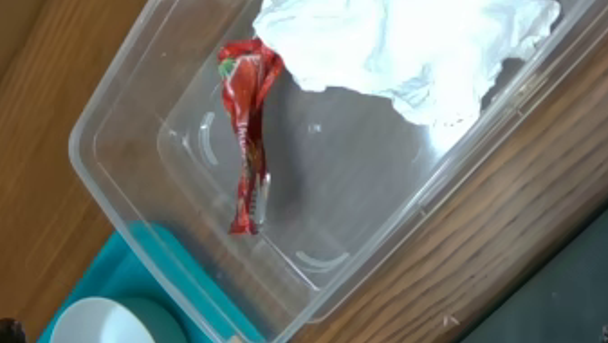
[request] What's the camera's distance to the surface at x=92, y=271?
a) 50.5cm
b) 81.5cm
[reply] a)
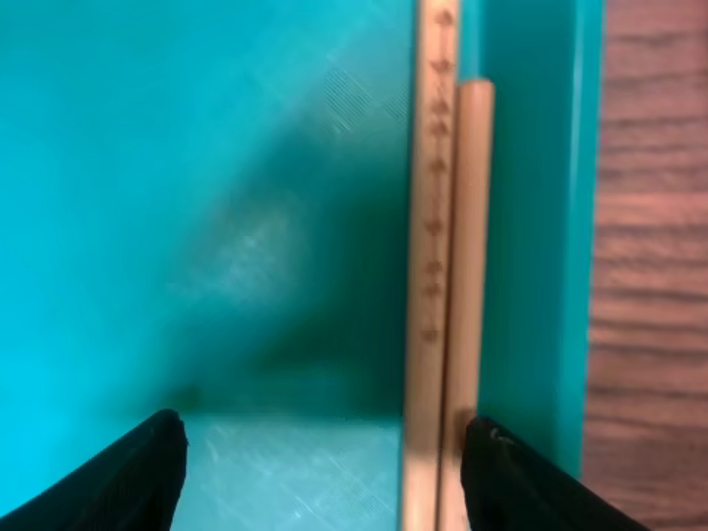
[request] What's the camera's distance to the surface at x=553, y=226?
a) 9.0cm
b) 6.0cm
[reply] a)
